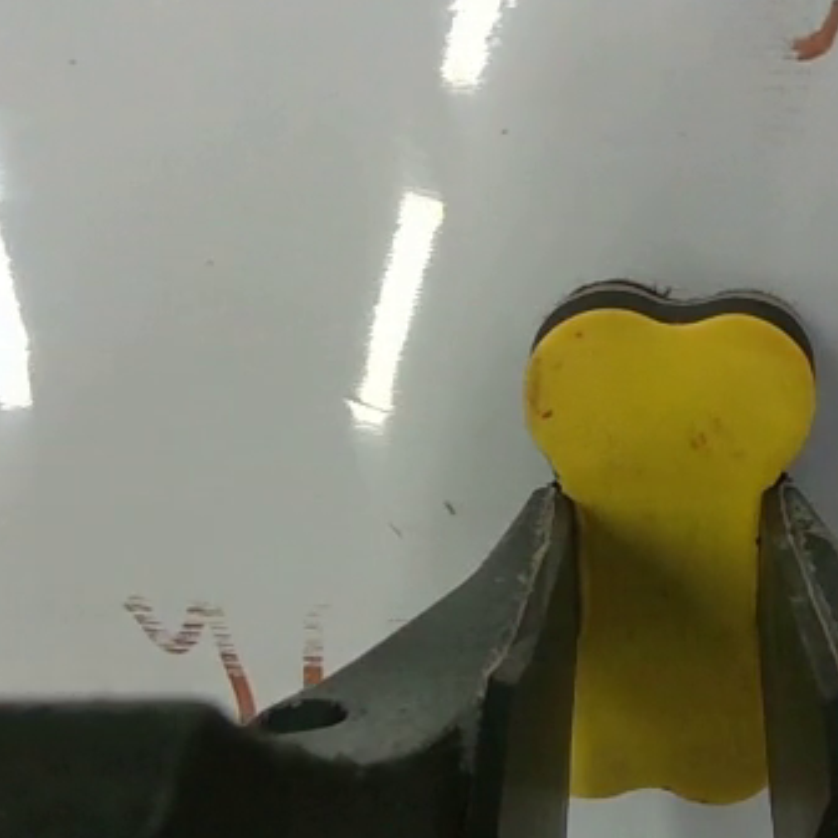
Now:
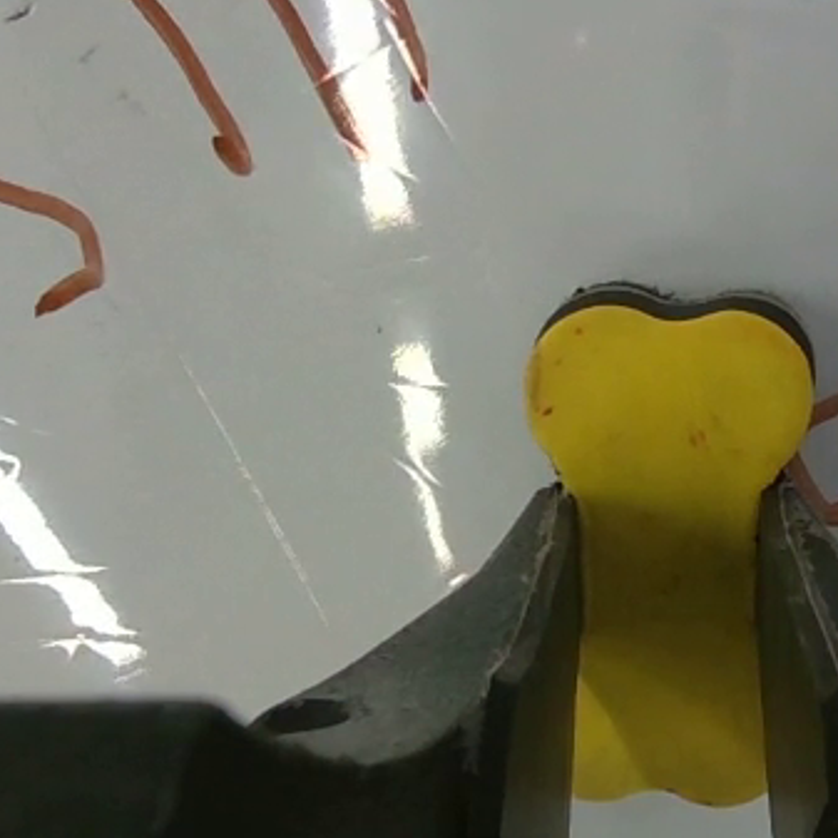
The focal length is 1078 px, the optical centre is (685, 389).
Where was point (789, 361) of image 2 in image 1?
moved
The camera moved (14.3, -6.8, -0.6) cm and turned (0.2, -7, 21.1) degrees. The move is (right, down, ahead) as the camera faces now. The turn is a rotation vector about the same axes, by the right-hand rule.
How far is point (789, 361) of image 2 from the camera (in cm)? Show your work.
Match in image 1: it moved, so can't triangulate
Estimated depth ~ 13.6 cm
